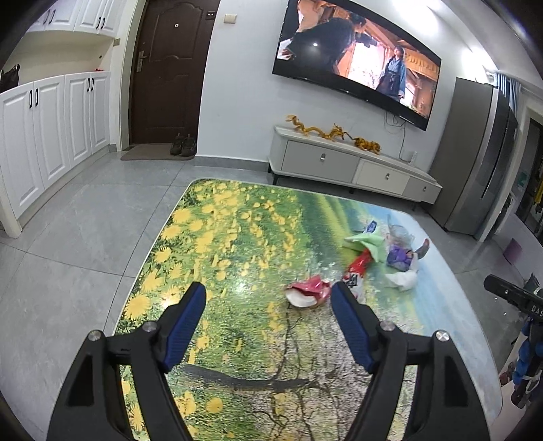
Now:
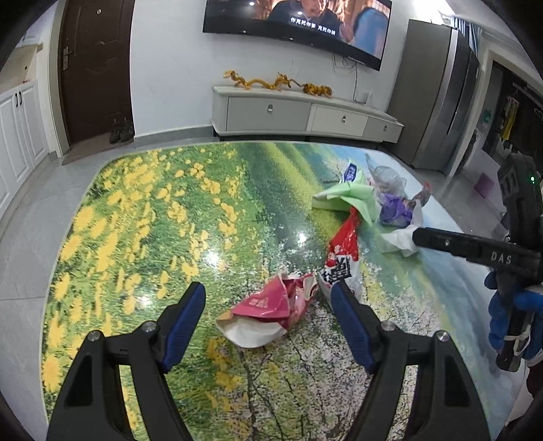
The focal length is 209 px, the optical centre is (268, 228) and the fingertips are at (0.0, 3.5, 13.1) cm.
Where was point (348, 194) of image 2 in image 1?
[367, 241]
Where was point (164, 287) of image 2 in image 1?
[246, 271]
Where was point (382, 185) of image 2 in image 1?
[395, 239]
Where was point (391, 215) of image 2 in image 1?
[392, 259]
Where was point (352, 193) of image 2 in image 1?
[369, 240]
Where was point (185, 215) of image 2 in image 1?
[261, 233]
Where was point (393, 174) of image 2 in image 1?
[404, 231]
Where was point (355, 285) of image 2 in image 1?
[358, 292]
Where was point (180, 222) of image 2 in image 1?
[258, 236]
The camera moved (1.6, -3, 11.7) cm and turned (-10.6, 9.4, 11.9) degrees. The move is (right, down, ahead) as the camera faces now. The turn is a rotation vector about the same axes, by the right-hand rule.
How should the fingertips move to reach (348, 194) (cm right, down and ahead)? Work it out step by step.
Match in image 1: (367, 241)
Lens distortion: too large to triangulate
Depth by eye ≈ 20.6 cm
Right of the camera ≈ 8.4 cm
Down from the camera ≈ -3.5 cm
From the fingertips = (right, down, depth) - fingertips = (8.4, -3.5, 20.6) - (0.0, 3.5, 13.1) = (8.4, -7.0, 7.5) cm
Would the fingertips close on that exact spot? no
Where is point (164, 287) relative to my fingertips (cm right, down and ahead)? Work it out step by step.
Match in image 1: (246, 271)
Lens distortion: too large to triangulate
Depth by eye ≈ 14.0 cm
Right of the camera ≈ -7.9 cm
Down from the camera ≈ 4.5 cm
From the fingertips = (right, down, depth) - fingertips = (-7.9, 4.5, 14.0) - (0.0, 3.5, 13.1) = (-7.9, 1.0, 0.9) cm
Would the fingertips close on that exact spot? no
